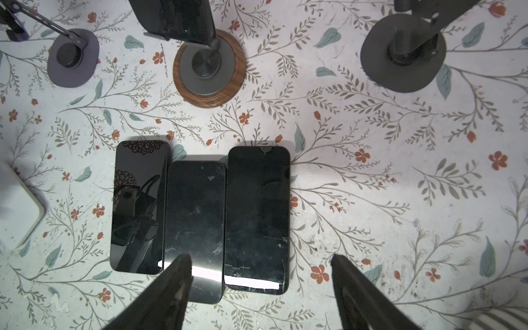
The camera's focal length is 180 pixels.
Could you estimate how far the phone @ (x=257, y=196) is from the fingertips of the gripper?
4.3 inches.
